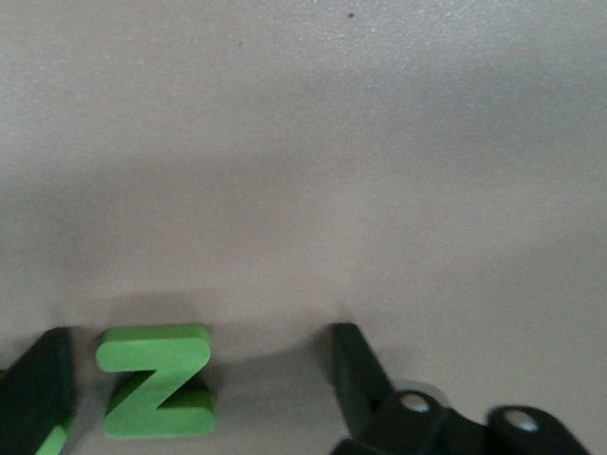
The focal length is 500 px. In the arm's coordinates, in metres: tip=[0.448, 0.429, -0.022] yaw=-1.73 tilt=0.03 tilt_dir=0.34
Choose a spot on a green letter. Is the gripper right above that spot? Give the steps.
Green letter: at (152, 406)
Where the gripper would land: (202, 337)
Gap right in the picture ≈ -0.012 m
Gap up in the picture ≈ -0.008 m
Picture right, in the arm's axes = (cos(yaw), sin(yaw)) = (cos(-1.73), sin(-1.73)) = (-0.159, -0.987)
Picture up, in the arm's axes = (-sin(yaw), cos(yaw)) = (0.987, -0.159)
Move = gap right × picture right + gap up × picture up = -0.012 × (-0.159, -0.987) + (-0.008) × (0.987, -0.159) = (-0.006, 0.013) m
Target = tip + move = (0.448, 0.429) + (-0.006, 0.013) = (0.442, 0.442) m
Length of the move = √((-0.006)² + 0.013²) = 0.014 m
Lined up (within 0.02 m)? 0.014 < 0.02, so yes
